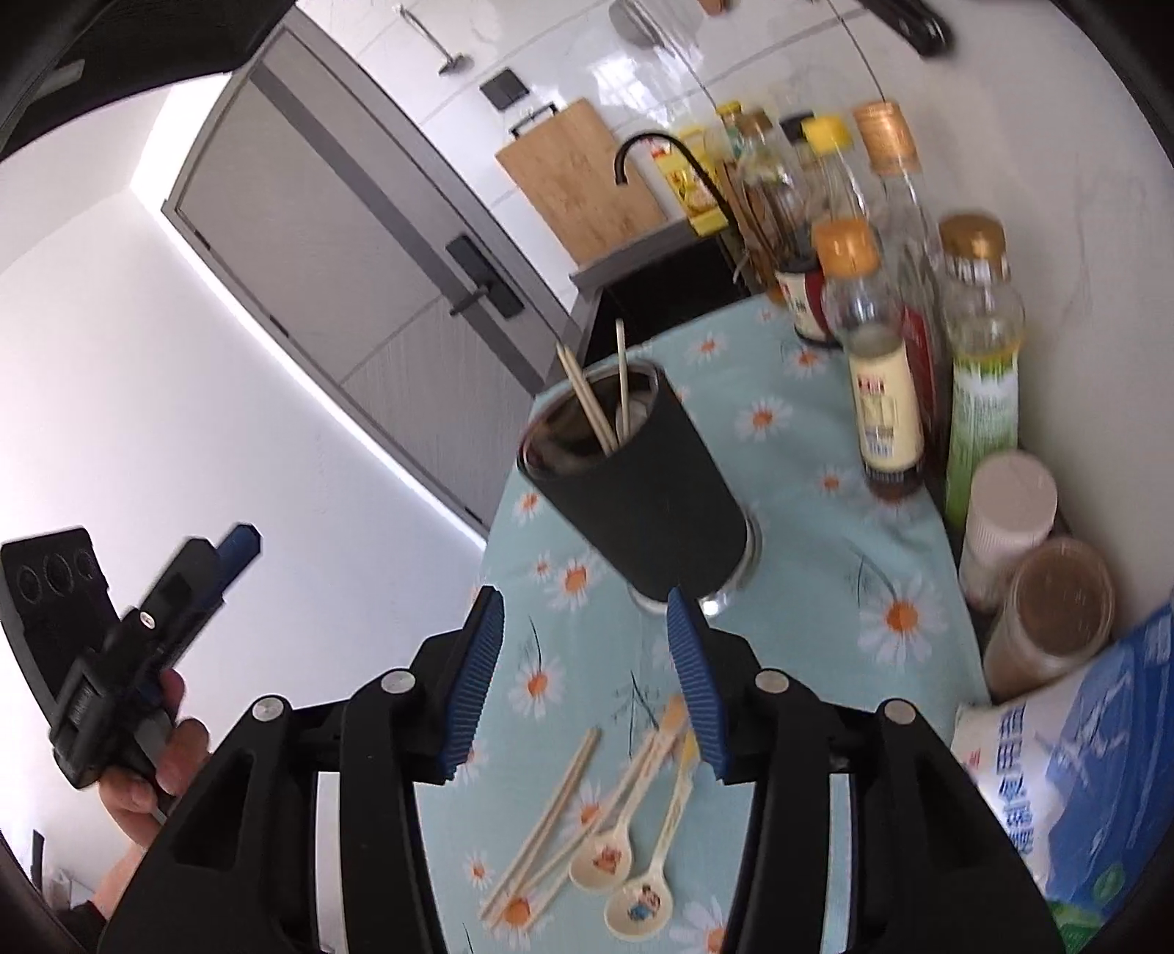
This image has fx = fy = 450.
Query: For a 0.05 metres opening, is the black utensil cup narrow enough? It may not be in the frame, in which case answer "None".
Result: No.
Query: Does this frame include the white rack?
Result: No.
